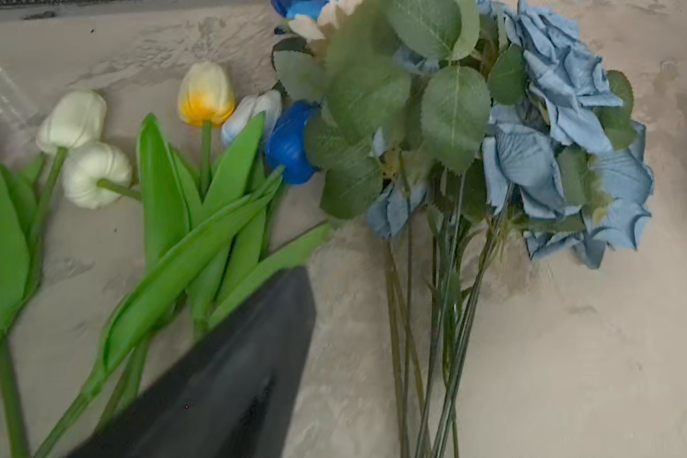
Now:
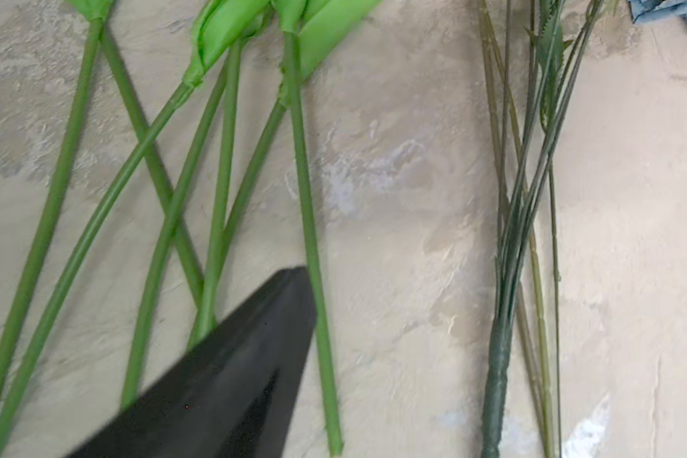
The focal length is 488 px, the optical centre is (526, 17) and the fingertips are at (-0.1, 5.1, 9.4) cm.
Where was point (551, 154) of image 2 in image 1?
[453, 415]
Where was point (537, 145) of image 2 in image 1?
[438, 406]
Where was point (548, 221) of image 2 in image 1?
out of view
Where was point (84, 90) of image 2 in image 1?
out of view
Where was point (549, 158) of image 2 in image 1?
[451, 419]
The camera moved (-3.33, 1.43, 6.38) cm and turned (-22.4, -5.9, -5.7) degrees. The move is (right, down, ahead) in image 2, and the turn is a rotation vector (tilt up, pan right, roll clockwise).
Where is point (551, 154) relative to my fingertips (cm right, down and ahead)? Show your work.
Same point in image 1: (453, 415)
Lens distortion: small
Corrected for the turn = (453, 415) rotated by (22.4, 5.9, 5.7) degrees = (490, 157)
Parallax in x = 490 − 551 = -61 px
Pixels from centre = 490 − 526 = -36 px
Depth = (focal length × move right − pixels from centre × move ahead) ÷ parallax = (488 × (-3.33) − (-36) × 6.38) ÷ (-61) = (-1625.04 − (-229.68)) ÷ (-61) = -1395.36 ÷ (-61) = 22.9 cm
Right of the camera ≈ 1.2 cm
Down from the camera ≈ 6.1 cm
Offset = (right, down, depth) − fingertips = (1.2, 6.1, 22.9) − (-0.1, 5.1, 9.4) = (1.3, 1.0, 13.5) cm
Would closing now pinch that exact spot? no
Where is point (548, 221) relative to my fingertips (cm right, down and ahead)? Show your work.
Same point in image 1: out of view, so can't triangulate
Depth ≈ 23.7 cm
Right of the camera ≈ 1.0 cm
Down from the camera ≈ 9.3 cm
Offset = (right, down, depth) − fingertips = (1.0, 9.3, 23.7) − (-0.1, 5.1, 9.4) = (1.1, 4.2, 14.3) cm
Would closing now pinch that exact spot? no
